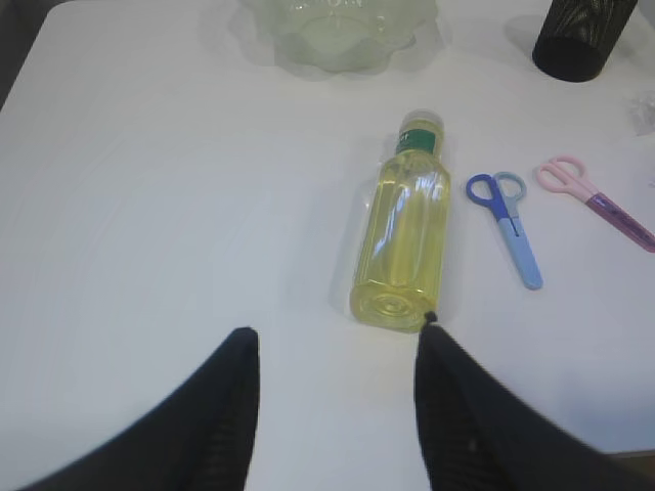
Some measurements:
If the frame were rotated by two half-turns, where would the blue scissors sit relative to the bottle near (394, 291), left or right?
A. left B. right
B

In the camera image, which way does the gripper travel when it goes straight from the bottle near (394, 291) over to the blue scissors: right or left?
A. left B. right
B

